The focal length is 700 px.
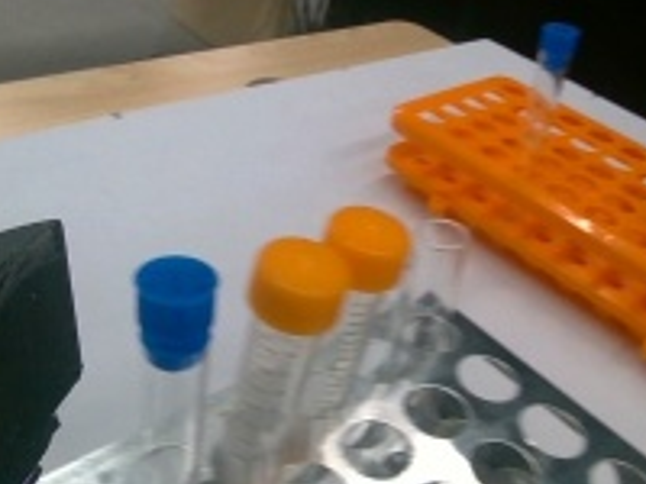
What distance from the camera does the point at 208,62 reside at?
577 millimetres

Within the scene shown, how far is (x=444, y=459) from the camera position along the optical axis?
182mm

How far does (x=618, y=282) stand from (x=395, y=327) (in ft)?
0.608

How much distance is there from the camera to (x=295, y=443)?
17.8 cm

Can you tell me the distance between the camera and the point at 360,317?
16.7 cm

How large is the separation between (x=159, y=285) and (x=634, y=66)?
4.039ft

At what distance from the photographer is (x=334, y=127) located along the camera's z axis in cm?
47.8

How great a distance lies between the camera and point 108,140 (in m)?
0.416

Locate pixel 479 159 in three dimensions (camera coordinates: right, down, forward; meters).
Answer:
(0.085, -0.045, 0.378)

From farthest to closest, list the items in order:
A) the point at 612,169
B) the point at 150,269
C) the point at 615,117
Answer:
the point at 615,117, the point at 612,169, the point at 150,269

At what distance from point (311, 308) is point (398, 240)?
1.21 inches

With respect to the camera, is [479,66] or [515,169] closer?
[515,169]

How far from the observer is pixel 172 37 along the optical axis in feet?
7.167

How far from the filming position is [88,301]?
308mm

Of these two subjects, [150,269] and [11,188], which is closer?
[150,269]

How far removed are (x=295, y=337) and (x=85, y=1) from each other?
2.324 metres

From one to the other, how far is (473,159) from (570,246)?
0.069m

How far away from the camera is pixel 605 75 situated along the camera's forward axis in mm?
1229

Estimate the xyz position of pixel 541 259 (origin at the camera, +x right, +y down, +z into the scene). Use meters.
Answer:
(0.114, 0.009, 0.363)

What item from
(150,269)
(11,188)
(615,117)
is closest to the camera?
(150,269)

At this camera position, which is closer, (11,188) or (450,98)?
(11,188)

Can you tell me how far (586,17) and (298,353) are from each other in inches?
49.50

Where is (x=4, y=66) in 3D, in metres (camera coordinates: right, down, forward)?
(-0.829, -0.460, 1.844)
